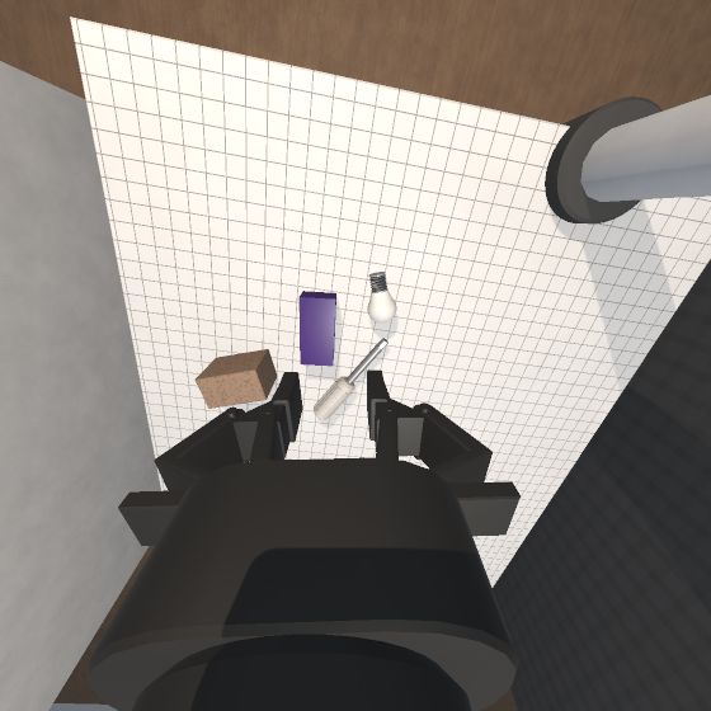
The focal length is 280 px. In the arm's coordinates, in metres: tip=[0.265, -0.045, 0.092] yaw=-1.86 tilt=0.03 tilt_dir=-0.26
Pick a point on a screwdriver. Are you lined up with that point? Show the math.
Screwdriver: at (344, 386)
Going straight down, the gripper lands at: (341, 305)
Gap right in the picture ≈ 0.001 m
Gap up in the picture ≈ -0.088 m
Picture right, in the arm's axes = (cos(yaw), sin(yaw)) = (cos(-1.86), sin(-1.86)) = (-0.285, -0.958)
Picture up, in the arm's axes = (-sin(yaw), cos(yaw)) = (0.958, -0.285)
Move = gap right · picture right + gap up · picture up = 0.001 · (-0.285, -0.958) + (-0.088) · (0.958, -0.285) = (-0.085, 0.024) m
New position = tip + move = (0.265, -0.045) + (-0.085, 0.024) = (0.180, -0.021) m
Distance to move = √((-0.085)² + 0.024²) = 0.088 m
Lined up (within 0.02 m)? 0.088 ≥ 0.02, so no
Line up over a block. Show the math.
Block: at (316, 328)
Going straight down, the gripper lands at: (341, 305)
Gap right in the picture ≈ -0.026 m
Gap up in the picture ≈ -0.016 m
Picture right, in the arm's axes = (cos(yaw), sin(yaw)) = (cos(-1.86), sin(-1.86)) = (-0.285, -0.958)
Picture up, in the arm's axes = (-sin(yaw), cos(yaw)) = (0.958, -0.285)
Move = gap right · picture right + gap up · picture up = -0.026 · (-0.285, -0.958) + (-0.016) · (0.958, -0.285) = (-0.008, 0.029) m
New position = tip + move = (0.265, -0.045) + (-0.008, 0.029) = (0.257, -0.016) m
Distance to move = √((-0.008)² + 0.029²) = 0.030 m
Lined up to begin with (within 0.02 m)? 0.030 ≥ 0.02, so no
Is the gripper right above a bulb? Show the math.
Bulb: at (380, 300)
Going straight down, the gripper lands at: (341, 305)
Gap right in the picture ≈ 0.038 m
Gap up in the picture ≈ 0.011 m
Picture right, in the arm's axes = (cos(yaw), sin(yaw)) = (cos(-1.86), sin(-1.86)) = (-0.285, -0.958)
Picture up, in the arm's axes = (-sin(yaw), cos(yaw)) = (0.958, -0.285)
Move = gap right · picture right + gap up · picture up = 0.038 · (-0.285, -0.958) + 0.011 · (0.958, -0.285) = (0.000, -0.040) m
New position = tip + move = (0.265, -0.045) + (0.000, -0.040) = (0.265, -0.085) m
Distance to move = √(0.000² + (-0.040)²) = 0.040 m
Lined up (within 0.02 m)? 0.040 ≥ 0.02, so no
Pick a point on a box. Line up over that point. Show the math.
Box: at (238, 378)
Going straight down, the gripper lands at: (341, 305)
Gap right in the picture ≈ -0.103 m
Gap up in the picture ≈ -0.059 m
Picture right, in the arm's axes = (cos(yaw), sin(yaw)) = (cos(-1.86), sin(-1.86)) = (-0.285, -0.958)
Picture up, in the arm's axes = (-sin(yaw), cos(yaw)) = (0.958, -0.285)
Move = gap right · picture right + gap up · picture up = -0.103 · (-0.285, -0.958) + (-0.059) · (0.958, -0.285) = (-0.027, 0.115) m
New position = tip + move = (0.265, -0.045) + (-0.027, 0.115) = (0.238, 0.070) m
Distance to move = √((-0.027)² + 0.115²) = 0.118 m
Lined up to begin with (within 0.02 m)? 0.118 ≥ 0.02, so no
